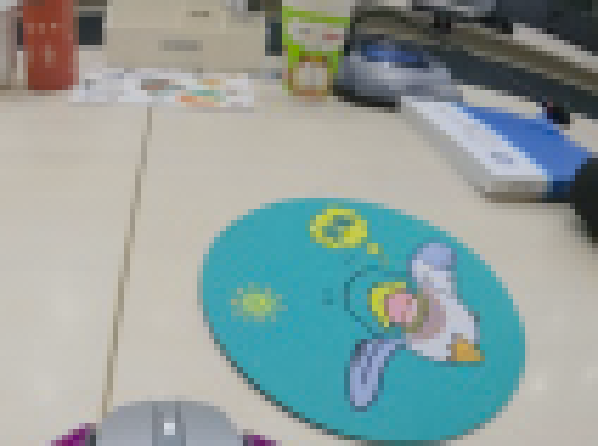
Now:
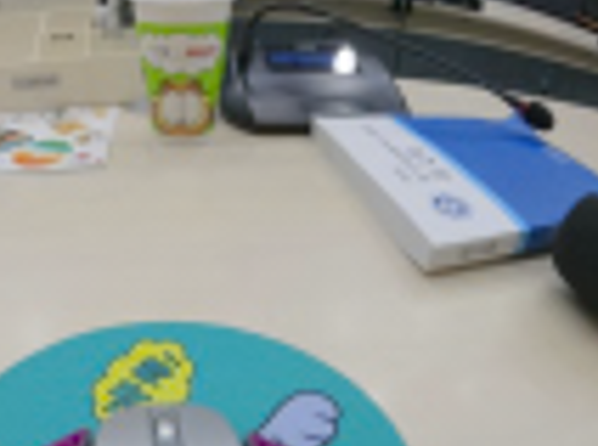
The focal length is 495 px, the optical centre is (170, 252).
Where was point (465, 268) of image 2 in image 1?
[512, 198]
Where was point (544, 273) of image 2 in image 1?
[565, 212]
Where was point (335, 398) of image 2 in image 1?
[452, 247]
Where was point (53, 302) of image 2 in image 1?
[257, 184]
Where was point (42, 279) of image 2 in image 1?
[242, 171]
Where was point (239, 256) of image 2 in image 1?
[372, 172]
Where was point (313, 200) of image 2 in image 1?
[409, 149]
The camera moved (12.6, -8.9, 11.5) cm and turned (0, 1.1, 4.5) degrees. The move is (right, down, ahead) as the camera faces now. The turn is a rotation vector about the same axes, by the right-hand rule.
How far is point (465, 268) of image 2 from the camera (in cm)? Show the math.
Match in image 1: (512, 198)
Lens distortion: too large to triangulate
Depth by eye: about 29.5 cm
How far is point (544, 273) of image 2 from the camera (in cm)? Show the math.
Match in image 1: (565, 212)
Lens distortion: too large to triangulate
Depth by eye: about 28.7 cm
